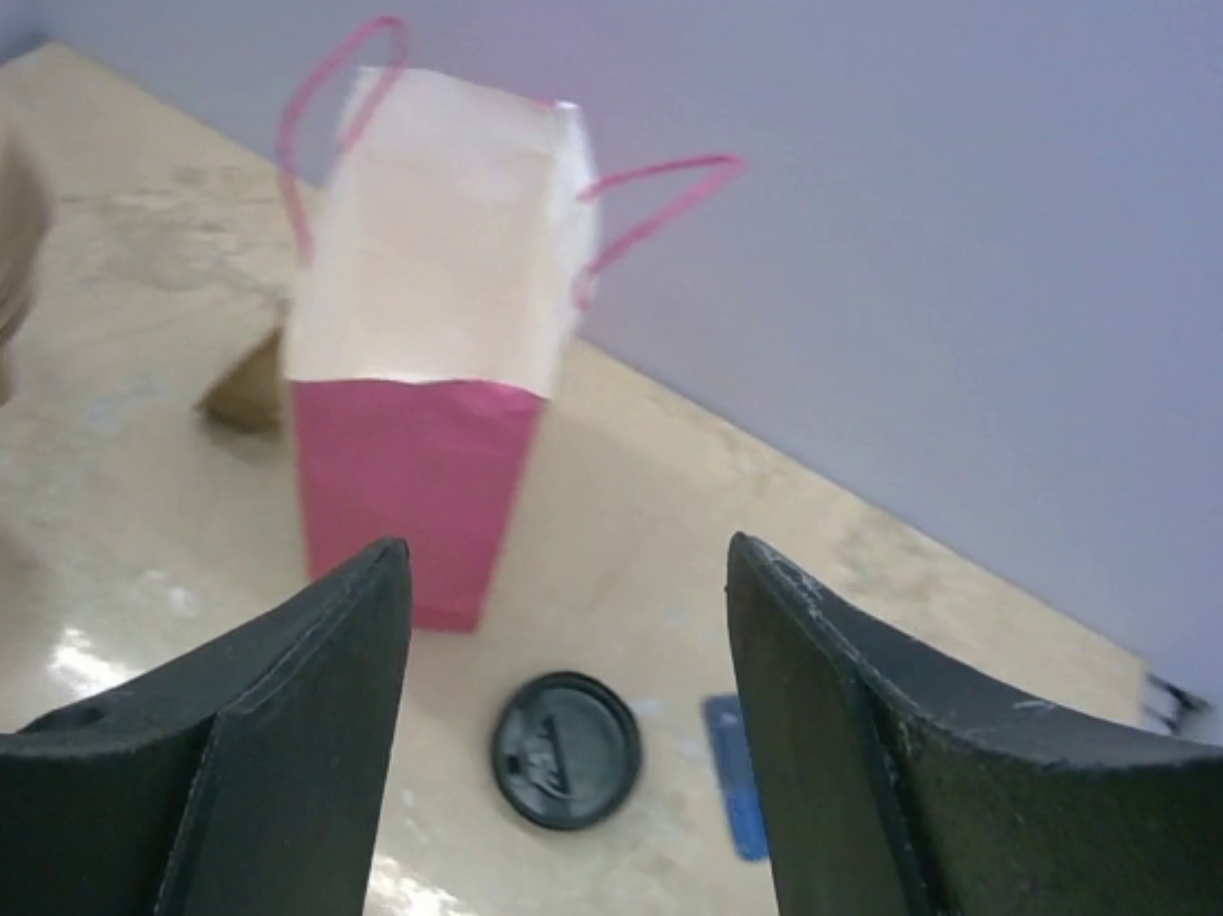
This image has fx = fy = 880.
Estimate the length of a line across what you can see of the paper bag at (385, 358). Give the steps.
Physical size ≈ 25.4 cm
Edges: (302, 506), (533, 100)
Size in the image = √((533 − 302)² + (506 − 100)²) = 467 px
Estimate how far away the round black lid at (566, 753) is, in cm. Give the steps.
Physical size ≈ 9.1 cm
Edges: (511, 698), (619, 806)
Size in the image = √((619 − 511)² + (806 − 698)²) = 153 px
Depth = focal length × physical size ÷ size in the image = 880 × 9.1 ÷ 153 = 52.3 cm
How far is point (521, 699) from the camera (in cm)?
54.2
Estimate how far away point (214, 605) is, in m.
0.561
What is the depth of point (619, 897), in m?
0.514
